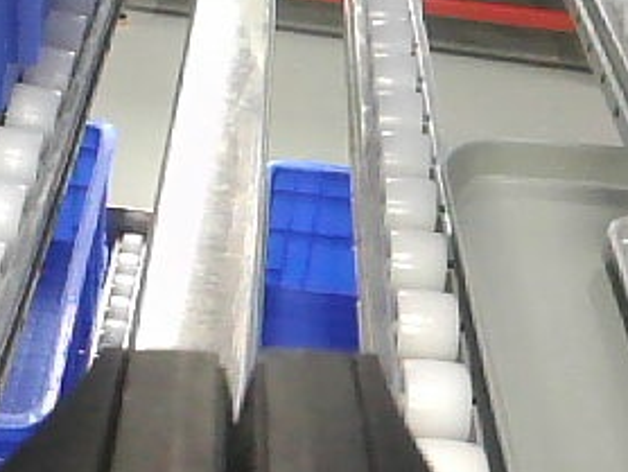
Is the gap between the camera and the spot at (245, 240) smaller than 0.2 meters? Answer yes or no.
no
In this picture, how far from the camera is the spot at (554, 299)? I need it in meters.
0.435
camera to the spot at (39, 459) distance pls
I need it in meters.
0.092
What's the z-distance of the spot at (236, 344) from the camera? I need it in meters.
0.353
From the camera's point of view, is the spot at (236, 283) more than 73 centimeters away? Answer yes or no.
no
